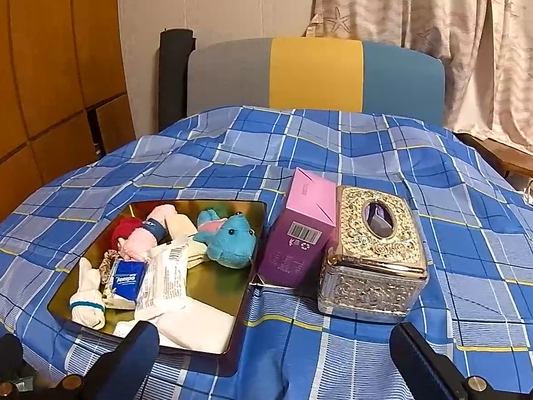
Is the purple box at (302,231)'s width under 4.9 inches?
yes
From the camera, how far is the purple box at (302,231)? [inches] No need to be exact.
12 inches
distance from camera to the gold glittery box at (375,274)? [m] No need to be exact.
0.28 metres
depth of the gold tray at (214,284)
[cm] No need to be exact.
38 centimetres
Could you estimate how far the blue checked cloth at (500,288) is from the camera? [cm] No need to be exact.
36 centimetres
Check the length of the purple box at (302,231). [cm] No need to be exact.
15 centimetres
